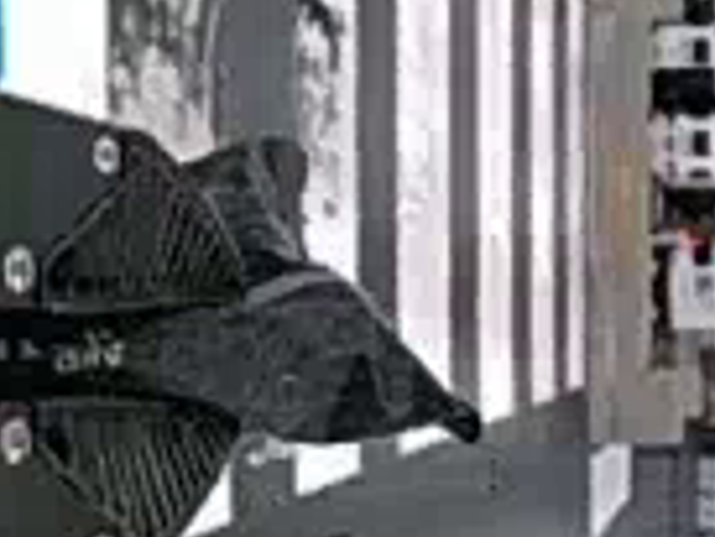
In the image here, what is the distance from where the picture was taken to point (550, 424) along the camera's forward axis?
16.540 feet

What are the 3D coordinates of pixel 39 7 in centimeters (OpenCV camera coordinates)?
(-12.8, -10.8, 51.7)

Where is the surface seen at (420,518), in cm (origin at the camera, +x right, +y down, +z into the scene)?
(18.8, 72.9, 327.7)

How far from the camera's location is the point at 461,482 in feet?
12.139

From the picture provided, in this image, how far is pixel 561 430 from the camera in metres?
5.199

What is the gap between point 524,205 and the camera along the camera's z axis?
4709mm

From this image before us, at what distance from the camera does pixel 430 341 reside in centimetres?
343.4

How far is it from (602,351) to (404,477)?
3.403 metres

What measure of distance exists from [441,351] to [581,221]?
9.270 feet

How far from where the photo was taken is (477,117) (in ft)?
13.321

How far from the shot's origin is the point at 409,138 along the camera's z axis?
131.27 inches

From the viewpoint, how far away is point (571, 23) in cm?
593.9

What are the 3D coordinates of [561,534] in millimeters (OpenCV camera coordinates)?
(935, 1228, 5075)

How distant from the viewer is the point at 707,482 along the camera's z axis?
10.176 meters
